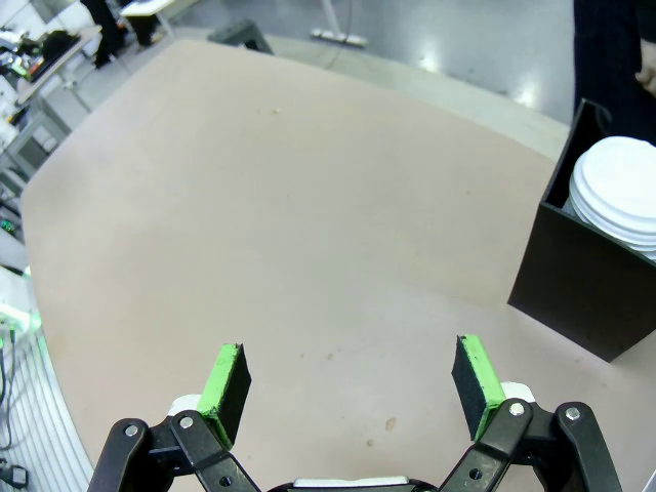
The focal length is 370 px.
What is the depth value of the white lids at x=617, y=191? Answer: Approximately 17.1 cm
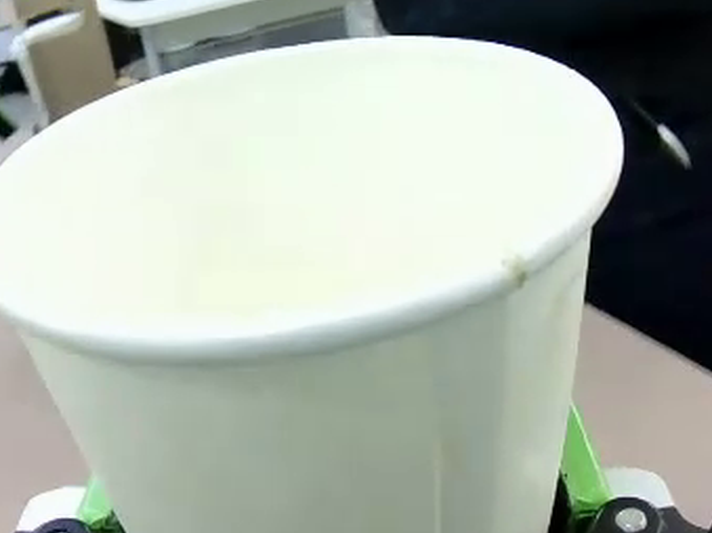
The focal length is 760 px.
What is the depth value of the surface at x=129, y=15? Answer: Approximately 169.0 cm
